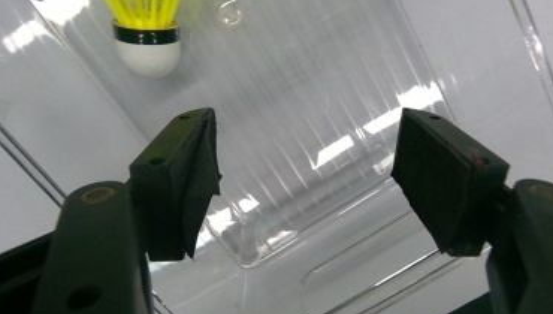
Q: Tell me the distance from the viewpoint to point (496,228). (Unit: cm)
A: ~7.5 cm
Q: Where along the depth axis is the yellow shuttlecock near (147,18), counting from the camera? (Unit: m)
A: ~0.131 m
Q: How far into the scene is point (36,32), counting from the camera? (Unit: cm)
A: ~16.0 cm
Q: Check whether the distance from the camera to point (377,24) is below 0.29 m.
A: yes
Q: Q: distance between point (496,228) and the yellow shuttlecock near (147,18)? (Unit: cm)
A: ~13.9 cm
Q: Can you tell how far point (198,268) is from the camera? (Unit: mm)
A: ~203 mm
